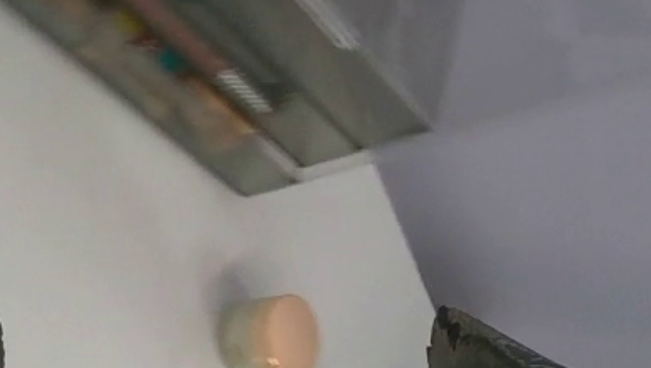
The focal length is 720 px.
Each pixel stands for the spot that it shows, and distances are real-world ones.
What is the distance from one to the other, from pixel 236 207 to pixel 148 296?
0.110 meters

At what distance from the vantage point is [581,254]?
2.334 ft

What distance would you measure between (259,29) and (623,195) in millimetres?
410

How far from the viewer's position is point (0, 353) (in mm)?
136

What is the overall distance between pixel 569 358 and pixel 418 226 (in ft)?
0.658

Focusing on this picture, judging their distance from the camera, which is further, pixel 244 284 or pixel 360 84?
pixel 244 284

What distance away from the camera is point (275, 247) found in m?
0.559

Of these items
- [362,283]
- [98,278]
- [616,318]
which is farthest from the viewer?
[616,318]

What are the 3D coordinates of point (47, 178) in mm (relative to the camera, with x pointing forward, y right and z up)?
(409, -164, 3)

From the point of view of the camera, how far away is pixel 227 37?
1.342ft

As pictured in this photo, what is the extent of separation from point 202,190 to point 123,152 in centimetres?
7.1

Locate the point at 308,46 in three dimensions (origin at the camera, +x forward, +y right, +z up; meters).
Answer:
(0.408, -0.011, 0.075)

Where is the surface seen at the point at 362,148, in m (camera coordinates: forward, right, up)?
(0.469, 0.021, 0.022)

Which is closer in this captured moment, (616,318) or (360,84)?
(360,84)

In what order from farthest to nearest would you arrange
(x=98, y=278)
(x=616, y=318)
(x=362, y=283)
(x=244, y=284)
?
(x=616, y=318)
(x=362, y=283)
(x=244, y=284)
(x=98, y=278)

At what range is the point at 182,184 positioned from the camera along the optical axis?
495mm

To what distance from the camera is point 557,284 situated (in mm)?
733

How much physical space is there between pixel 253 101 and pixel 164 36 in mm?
69

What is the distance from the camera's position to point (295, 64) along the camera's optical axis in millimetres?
420

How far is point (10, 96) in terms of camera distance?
1.314ft

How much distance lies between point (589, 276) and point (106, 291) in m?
0.477

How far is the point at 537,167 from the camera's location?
27.41 inches

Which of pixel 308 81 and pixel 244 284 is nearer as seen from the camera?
pixel 308 81
